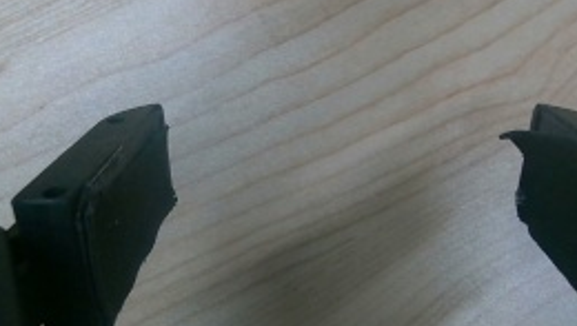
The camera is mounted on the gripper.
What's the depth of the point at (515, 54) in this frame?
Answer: 13.0 cm
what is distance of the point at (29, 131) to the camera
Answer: 13.1 cm
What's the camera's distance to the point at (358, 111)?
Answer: 12.9 cm
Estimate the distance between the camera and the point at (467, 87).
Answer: 12.9 cm
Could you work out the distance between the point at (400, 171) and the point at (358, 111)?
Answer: 2.0 cm
